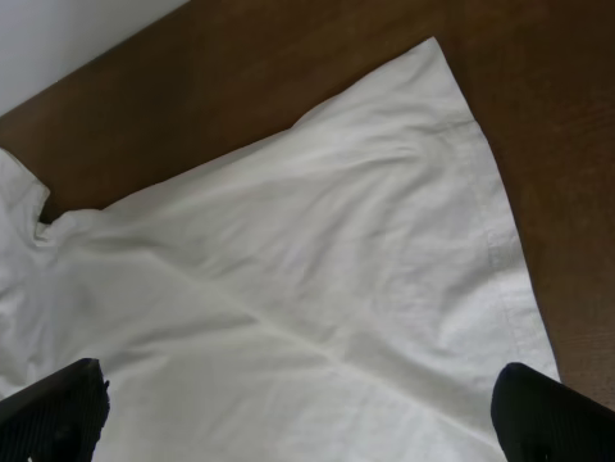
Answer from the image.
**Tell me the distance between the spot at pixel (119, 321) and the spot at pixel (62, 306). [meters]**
Around 0.083 meters.

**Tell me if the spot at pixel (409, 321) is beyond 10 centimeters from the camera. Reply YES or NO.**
YES.

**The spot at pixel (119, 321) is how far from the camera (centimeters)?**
Around 40.7 centimeters.

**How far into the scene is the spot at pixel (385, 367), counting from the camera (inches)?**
Around 12.2 inches.

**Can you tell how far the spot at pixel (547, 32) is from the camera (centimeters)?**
Around 27.3 centimeters.

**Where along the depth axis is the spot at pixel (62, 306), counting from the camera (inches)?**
Around 17.2 inches.

